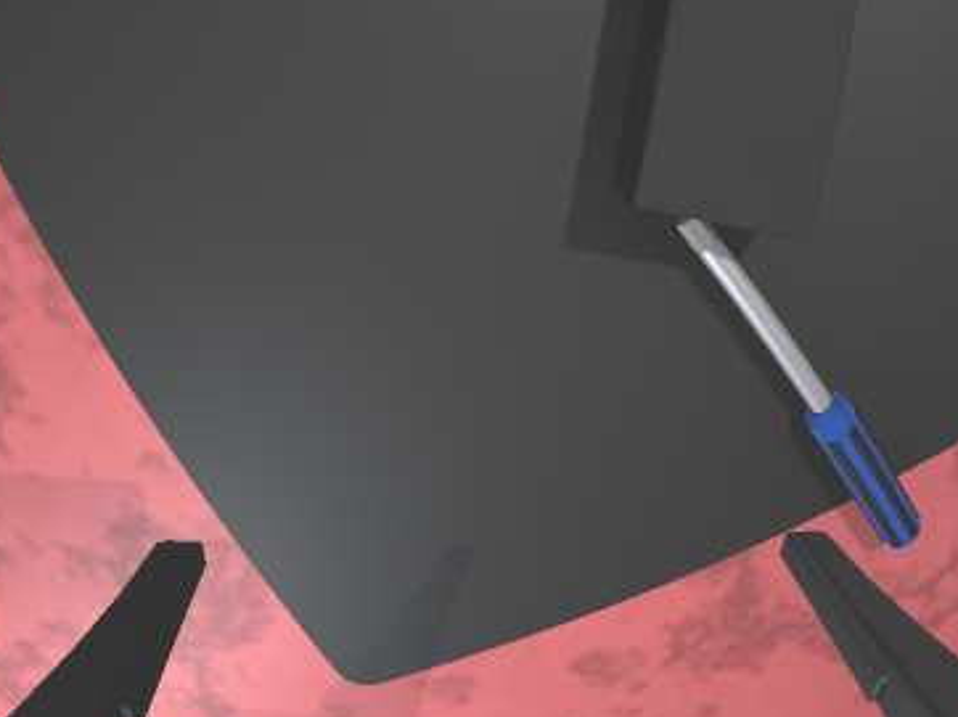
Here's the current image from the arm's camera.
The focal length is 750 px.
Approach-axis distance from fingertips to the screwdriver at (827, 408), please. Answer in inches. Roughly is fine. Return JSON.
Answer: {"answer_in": 4}
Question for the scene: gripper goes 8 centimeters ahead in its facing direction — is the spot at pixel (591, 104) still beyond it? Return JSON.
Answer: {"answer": true}
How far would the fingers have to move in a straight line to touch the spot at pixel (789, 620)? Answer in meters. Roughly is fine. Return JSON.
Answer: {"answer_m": 0.21}
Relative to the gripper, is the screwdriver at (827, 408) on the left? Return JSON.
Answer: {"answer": false}
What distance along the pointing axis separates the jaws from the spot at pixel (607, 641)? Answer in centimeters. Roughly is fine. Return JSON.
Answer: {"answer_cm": 12}
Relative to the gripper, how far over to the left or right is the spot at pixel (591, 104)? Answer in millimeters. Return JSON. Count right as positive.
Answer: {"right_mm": 33}
